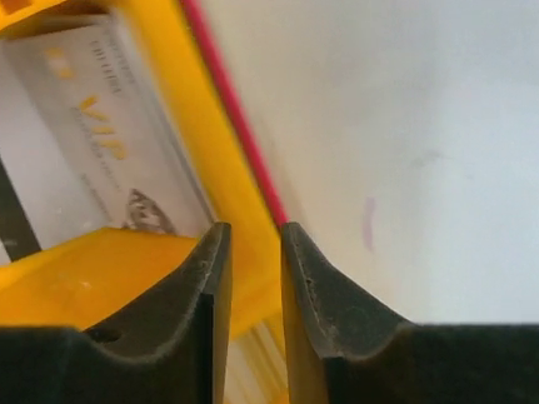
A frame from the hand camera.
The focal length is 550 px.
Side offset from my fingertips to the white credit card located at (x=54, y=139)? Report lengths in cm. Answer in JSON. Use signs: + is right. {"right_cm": -7.8}
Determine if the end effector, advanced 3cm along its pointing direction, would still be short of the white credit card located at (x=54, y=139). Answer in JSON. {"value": true}
